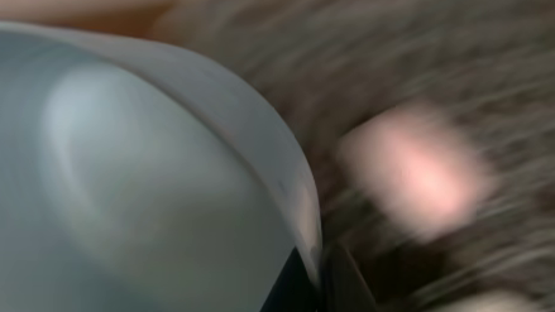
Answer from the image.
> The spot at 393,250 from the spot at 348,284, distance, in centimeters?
31.3 cm.
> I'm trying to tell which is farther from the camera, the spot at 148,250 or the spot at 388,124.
The spot at 388,124.
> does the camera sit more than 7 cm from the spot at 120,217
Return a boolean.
True
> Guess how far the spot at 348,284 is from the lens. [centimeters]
7.3 cm.
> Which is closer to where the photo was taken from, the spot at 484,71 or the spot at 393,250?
The spot at 393,250.
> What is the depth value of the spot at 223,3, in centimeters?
41.0 cm.
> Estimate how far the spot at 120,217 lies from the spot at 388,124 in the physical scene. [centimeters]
32.6 cm.
